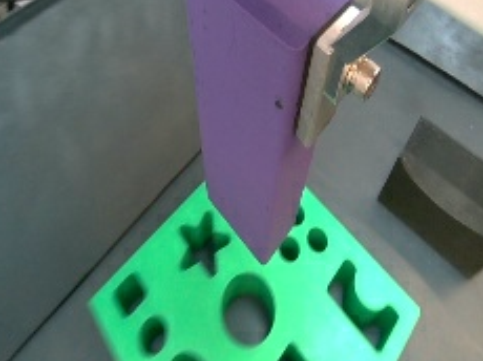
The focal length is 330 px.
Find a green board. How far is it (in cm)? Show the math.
Location: (332, 324)
Endpoints: (99, 291), (402, 291)
Size in pixels = 402 - 99 = 303 px
Physical size: about 30.0 cm
Distance = focal length * physical size / size in pixels = 330 * 30.0 / 303 = 32.7 cm
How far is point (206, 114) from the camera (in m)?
0.19
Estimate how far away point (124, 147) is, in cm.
40.0
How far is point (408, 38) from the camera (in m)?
0.54
